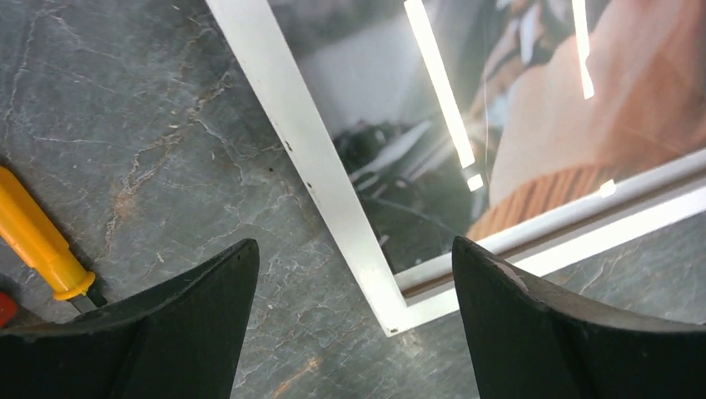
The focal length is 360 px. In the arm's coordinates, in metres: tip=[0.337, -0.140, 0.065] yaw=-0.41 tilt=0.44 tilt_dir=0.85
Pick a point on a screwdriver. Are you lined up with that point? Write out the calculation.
Screwdriver: pixel (30, 234)
Going straight down, the gripper lands at: (342, 197)
Gap right in the picture ≈ -0.150 m
Gap up in the picture ≈ -0.008 m
Picture right, in the arm's axes = (cos(yaw), sin(yaw)) = (cos(-0.41), sin(-0.41)) = (0.917, -0.399)
Picture up, in the arm's axes = (-sin(yaw), cos(yaw)) = (0.399, 0.917)
Move = gap right × picture right + gap up × picture up = -0.150 × (0.917, -0.399) + (-0.008) × (0.399, 0.917) = (-0.141, 0.053) m
Goal = tip + move = (0.337, -0.140) + (-0.141, 0.053) = (0.196, -0.087) m
Length of the move = √((-0.141)² + 0.053²) = 0.151 m
Lined up (within 0.02 m)? 0.151 ≥ 0.02, so no
